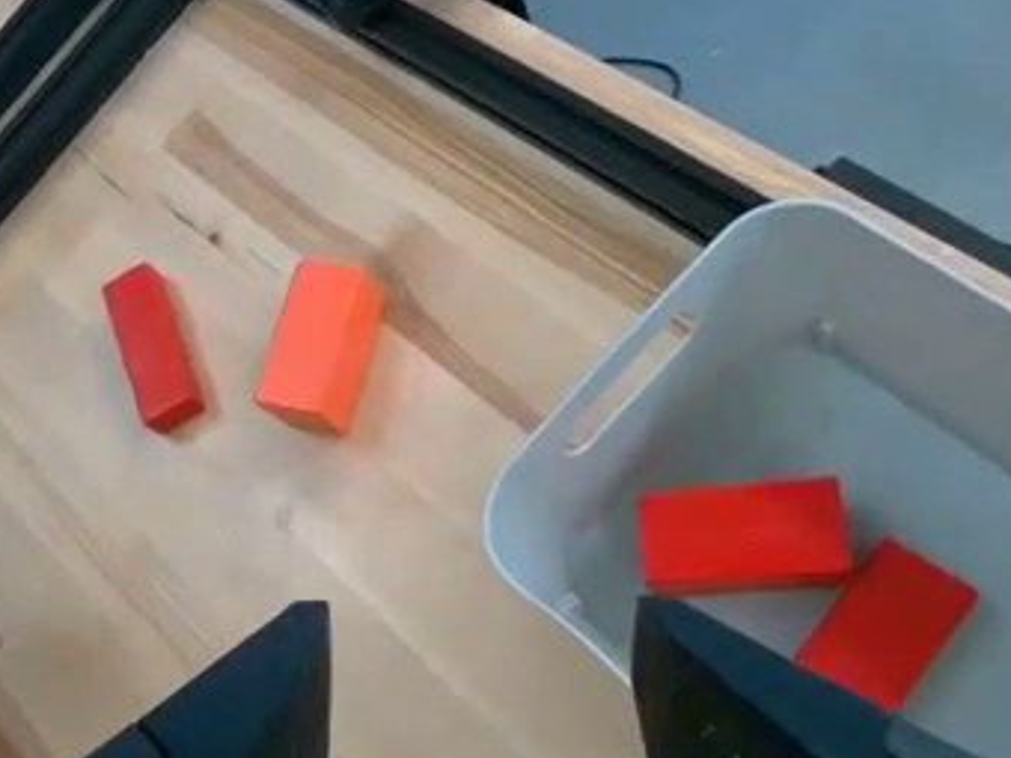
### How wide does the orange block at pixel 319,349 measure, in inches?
The orange block at pixel 319,349: about 1.6 inches.

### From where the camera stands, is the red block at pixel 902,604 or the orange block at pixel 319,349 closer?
Pretty sure it's the red block.

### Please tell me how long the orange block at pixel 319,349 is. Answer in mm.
65 millimeters end to end.

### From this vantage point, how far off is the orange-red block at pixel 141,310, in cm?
Looks like 42.2 centimeters.

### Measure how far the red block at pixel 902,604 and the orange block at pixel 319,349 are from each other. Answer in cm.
Around 21.7 centimeters, point to point.

